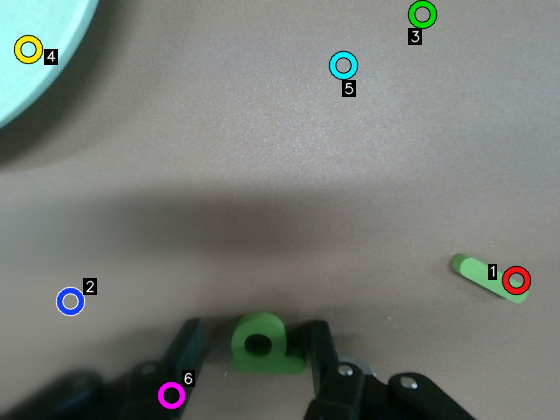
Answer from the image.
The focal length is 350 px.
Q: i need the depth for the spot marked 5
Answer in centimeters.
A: 14.3
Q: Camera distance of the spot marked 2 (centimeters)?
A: 15.2
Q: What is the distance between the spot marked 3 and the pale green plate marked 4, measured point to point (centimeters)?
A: 15.5
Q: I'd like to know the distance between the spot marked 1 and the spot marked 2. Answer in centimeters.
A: 19.7
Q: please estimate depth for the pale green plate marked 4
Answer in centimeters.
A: 13.2
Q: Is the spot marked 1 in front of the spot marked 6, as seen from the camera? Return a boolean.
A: false
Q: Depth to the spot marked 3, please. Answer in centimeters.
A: 14.1
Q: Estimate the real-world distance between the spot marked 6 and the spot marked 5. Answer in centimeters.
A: 14.0
